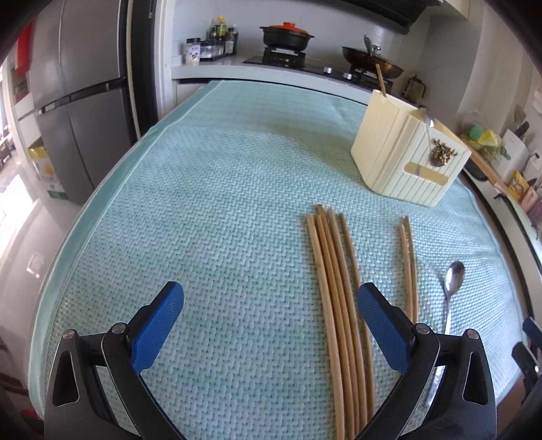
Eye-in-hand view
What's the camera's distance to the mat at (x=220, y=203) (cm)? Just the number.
21.7
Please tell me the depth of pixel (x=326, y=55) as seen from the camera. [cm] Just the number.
88.9
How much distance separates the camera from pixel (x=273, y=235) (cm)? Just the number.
20.1
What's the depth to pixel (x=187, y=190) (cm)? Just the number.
22.5
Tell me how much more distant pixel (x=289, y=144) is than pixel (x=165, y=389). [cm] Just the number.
22.2
